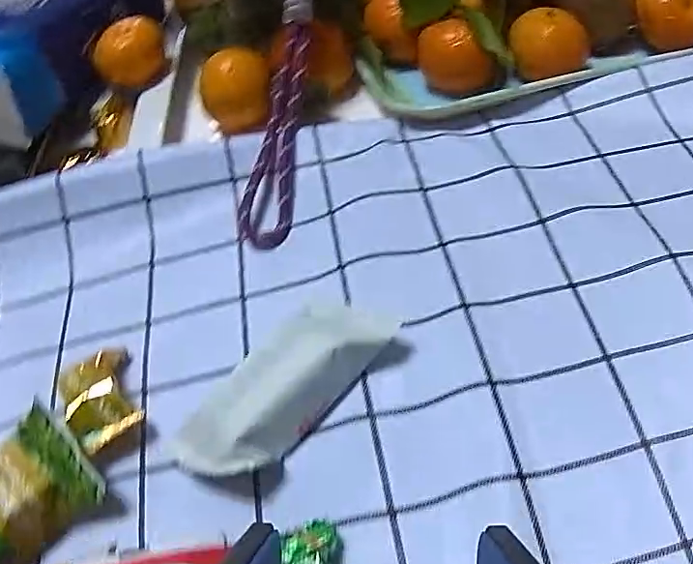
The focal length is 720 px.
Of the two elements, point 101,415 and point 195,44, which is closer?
point 101,415

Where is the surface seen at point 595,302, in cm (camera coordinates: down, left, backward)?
(0.6, -8.9, -24.9)

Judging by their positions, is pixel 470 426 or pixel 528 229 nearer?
pixel 470 426

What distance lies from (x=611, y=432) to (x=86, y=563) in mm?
175

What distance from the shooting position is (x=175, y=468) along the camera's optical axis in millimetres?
237

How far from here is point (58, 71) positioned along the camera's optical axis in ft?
1.226

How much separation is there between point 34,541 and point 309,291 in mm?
139

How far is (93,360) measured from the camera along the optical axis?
10.25 inches

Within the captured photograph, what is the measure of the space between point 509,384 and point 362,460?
5.5cm

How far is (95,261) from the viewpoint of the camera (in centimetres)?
32.4

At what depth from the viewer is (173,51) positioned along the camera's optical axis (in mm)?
421

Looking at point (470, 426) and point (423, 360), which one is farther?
point (423, 360)

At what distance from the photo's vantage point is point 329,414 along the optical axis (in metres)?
0.239

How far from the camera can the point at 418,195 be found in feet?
1.005

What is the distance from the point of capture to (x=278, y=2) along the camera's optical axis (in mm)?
410

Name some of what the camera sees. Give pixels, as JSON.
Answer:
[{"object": "purple cord", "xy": [277, 136]}]

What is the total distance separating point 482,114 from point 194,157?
139 millimetres

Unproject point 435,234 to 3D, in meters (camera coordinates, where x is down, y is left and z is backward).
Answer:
(-0.019, -0.035, -0.288)
